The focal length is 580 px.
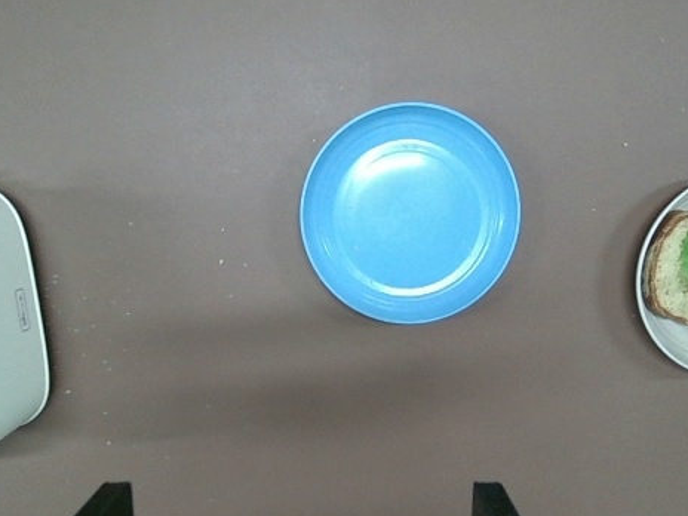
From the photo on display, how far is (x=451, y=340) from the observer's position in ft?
1.84

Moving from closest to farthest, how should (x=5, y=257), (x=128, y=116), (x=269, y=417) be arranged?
(x=5, y=257)
(x=128, y=116)
(x=269, y=417)

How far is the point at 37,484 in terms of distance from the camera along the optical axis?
1.849ft

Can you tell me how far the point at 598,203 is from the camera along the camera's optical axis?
55.0 cm

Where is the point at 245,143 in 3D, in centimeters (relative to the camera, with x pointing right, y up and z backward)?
(-9.1, 10.6, -53.4)

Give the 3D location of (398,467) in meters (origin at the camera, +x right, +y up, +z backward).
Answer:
(0.054, -0.212, -0.572)

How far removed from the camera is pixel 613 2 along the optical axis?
53.0 cm

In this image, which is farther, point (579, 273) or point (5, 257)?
point (579, 273)

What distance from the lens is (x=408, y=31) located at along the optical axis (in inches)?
20.77

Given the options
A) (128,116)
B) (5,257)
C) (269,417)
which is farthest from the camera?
(269,417)

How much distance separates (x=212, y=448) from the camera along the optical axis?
1.853 ft

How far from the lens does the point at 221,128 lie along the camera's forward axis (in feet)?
1.74

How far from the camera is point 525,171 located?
0.54 meters

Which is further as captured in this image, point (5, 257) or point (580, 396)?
point (580, 396)

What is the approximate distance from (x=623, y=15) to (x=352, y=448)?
484 millimetres

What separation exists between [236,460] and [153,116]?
1.118 ft

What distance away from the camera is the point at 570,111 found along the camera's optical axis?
540mm

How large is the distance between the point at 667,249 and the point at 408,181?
249 mm

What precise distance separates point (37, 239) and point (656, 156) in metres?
0.59

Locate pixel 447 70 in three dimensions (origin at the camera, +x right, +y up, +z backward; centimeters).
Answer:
(9.4, 17.2, -53.2)

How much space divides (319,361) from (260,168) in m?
0.19

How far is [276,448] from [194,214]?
243 millimetres
